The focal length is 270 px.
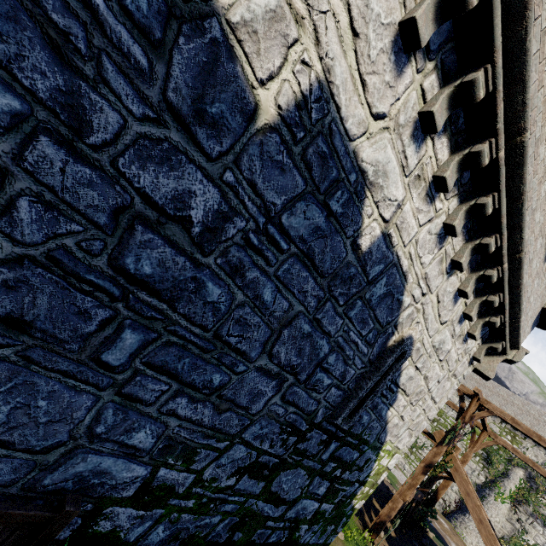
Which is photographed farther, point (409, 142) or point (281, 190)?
point (409, 142)

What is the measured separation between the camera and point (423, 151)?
383 cm

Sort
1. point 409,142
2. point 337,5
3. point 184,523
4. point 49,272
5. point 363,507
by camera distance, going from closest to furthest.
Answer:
point 49,272 → point 337,5 → point 409,142 → point 184,523 → point 363,507

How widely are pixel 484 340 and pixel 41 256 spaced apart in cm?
1022

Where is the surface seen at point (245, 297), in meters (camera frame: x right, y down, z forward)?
(-0.33, 0.29, 3.22)

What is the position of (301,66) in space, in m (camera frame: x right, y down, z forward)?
(0.27, -1.95, 2.57)

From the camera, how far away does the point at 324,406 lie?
4.98 m

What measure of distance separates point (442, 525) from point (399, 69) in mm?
37426

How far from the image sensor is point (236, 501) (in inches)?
184

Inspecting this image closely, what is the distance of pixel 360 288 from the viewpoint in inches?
167

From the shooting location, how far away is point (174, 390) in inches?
126

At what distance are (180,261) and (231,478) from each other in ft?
12.5

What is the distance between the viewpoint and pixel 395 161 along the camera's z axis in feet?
11.9

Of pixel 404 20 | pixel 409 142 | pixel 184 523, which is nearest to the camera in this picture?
pixel 404 20

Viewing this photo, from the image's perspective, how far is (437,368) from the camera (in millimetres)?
7012

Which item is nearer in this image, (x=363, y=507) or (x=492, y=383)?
(x=363, y=507)

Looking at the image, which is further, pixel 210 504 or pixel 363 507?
pixel 363 507

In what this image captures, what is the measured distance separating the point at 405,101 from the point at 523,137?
84.6 inches

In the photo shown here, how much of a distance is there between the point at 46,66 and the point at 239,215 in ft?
5.59

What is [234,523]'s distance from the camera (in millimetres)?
4891

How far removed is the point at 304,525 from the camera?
6457mm

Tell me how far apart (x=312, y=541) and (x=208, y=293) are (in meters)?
8.09

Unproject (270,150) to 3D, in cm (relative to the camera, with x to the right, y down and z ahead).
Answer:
(-3, -122, 272)
